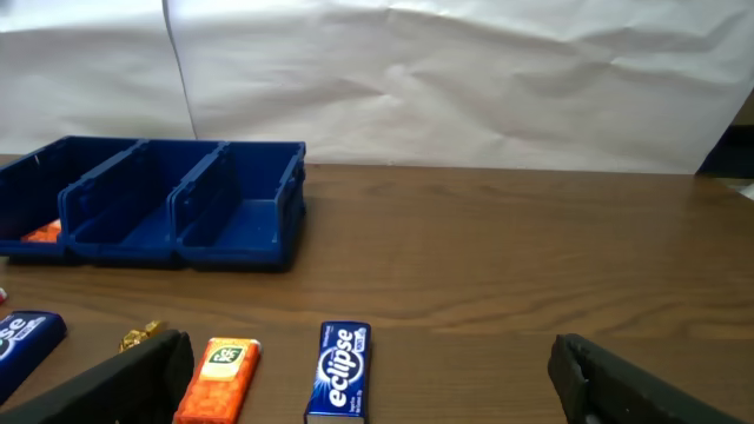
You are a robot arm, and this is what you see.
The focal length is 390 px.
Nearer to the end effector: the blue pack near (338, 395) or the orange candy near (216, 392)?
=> The blue pack.
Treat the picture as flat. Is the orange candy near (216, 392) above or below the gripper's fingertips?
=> Below.
